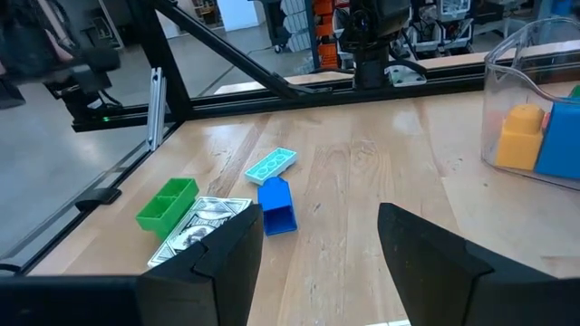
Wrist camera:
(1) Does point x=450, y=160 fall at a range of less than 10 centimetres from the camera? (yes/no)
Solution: No.
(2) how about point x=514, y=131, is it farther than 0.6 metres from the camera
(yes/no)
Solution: No.
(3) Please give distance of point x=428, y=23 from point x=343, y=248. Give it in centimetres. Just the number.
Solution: 198.1
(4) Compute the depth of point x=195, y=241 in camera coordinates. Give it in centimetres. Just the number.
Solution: 26.4
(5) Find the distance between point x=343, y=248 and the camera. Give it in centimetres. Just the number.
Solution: 25.1
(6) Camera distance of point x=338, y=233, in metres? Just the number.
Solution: 0.266
